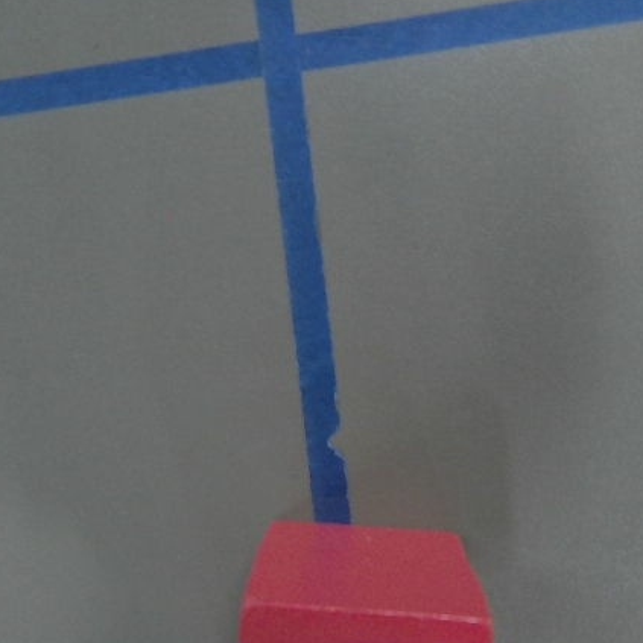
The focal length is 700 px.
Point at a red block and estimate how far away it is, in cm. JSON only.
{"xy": [338, 592], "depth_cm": 14.0}
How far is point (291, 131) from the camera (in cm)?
19.1
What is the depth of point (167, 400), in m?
0.20
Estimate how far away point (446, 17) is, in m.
0.19
